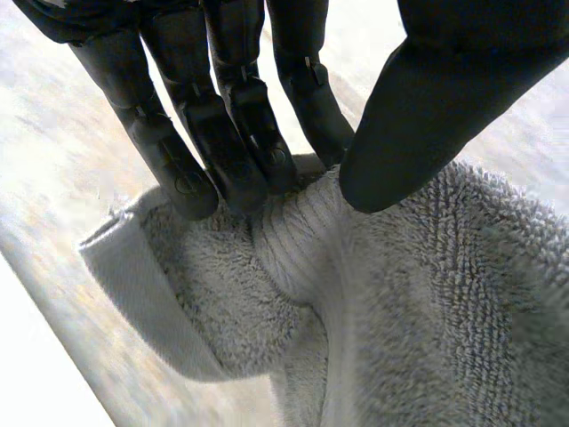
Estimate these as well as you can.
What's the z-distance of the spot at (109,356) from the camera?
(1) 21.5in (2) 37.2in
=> 1
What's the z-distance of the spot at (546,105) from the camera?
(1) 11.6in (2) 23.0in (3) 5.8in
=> 2
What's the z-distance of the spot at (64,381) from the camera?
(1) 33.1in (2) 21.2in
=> 2
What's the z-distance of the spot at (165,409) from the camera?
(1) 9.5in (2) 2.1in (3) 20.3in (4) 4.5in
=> 3
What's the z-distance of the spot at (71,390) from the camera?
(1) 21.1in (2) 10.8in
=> 1
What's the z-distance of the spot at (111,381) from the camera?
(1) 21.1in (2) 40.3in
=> 1
